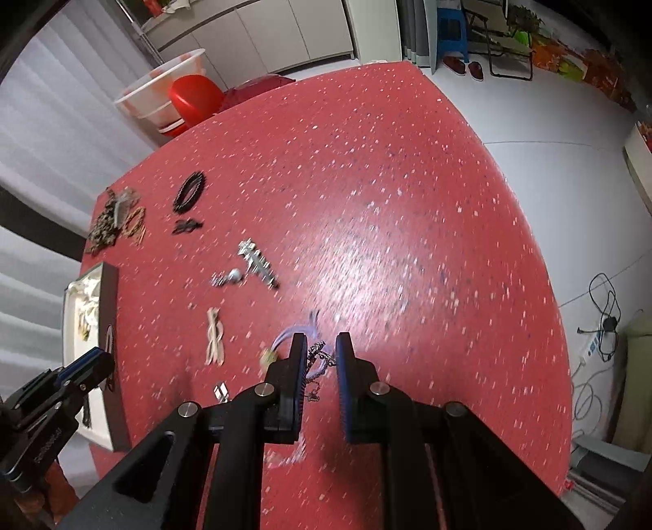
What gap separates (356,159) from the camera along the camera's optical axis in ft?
0.827

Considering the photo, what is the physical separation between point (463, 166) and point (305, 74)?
5.065ft

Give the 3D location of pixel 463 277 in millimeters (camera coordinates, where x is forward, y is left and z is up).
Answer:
(193, -125, 1)

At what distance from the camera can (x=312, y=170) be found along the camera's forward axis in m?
0.260

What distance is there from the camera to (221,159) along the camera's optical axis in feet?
1.012

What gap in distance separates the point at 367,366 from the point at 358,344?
0.114m

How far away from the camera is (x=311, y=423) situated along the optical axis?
0.190 metres

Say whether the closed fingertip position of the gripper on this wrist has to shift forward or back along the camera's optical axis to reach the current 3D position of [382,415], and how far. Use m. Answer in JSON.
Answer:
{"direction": "back", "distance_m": 0.063}

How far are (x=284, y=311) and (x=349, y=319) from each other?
59 mm

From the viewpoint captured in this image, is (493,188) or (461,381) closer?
(461,381)

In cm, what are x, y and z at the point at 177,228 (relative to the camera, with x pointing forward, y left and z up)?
(28.8, 18.6, 6.6)

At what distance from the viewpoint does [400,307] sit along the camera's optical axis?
20.1cm

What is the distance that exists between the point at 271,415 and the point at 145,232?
0.366 m

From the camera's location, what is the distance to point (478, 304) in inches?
7.26

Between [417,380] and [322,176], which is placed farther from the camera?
[322,176]

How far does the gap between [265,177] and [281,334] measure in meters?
0.179

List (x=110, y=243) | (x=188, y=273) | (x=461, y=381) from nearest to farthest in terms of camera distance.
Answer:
(x=461, y=381) → (x=188, y=273) → (x=110, y=243)

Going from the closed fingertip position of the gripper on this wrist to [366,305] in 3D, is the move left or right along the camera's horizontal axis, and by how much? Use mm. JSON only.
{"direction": "right", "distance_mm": 38}

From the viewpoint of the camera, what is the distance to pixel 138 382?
0.802ft

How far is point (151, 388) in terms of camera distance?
23.7 centimetres

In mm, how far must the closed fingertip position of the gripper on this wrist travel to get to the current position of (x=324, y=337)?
80

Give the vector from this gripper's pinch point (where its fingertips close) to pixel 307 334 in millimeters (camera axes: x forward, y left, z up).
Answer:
(83, 12, -12)

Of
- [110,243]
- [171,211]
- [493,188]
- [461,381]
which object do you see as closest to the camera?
[461,381]

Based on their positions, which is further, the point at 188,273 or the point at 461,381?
the point at 188,273

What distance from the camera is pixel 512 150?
0.761 m

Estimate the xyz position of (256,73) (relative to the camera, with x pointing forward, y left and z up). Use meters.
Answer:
(1.166, 0.398, 1.300)

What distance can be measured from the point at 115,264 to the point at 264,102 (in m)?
0.364
